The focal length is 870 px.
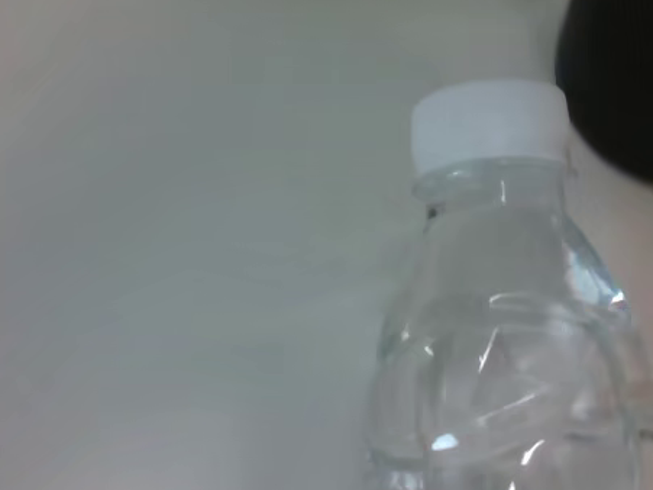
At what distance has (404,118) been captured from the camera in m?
0.266

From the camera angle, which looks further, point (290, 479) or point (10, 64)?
point (10, 64)

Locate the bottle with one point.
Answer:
(501, 366)

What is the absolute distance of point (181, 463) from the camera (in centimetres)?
24.3

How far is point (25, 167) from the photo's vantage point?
0.272 m

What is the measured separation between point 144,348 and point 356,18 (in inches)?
4.78

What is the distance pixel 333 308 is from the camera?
25.2 centimetres

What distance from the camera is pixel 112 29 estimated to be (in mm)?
282

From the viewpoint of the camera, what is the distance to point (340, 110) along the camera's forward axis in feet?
0.880

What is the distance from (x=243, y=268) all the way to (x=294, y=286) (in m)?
0.016

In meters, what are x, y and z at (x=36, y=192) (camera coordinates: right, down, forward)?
(-0.090, -0.016, 0.270)

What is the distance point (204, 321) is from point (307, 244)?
0.037 metres

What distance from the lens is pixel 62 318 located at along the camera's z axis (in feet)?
0.846

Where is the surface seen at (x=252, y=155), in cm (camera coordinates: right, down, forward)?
(-2.3, -2.7, 26.7)

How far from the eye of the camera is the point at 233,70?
0.902 feet

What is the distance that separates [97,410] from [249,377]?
44 millimetres
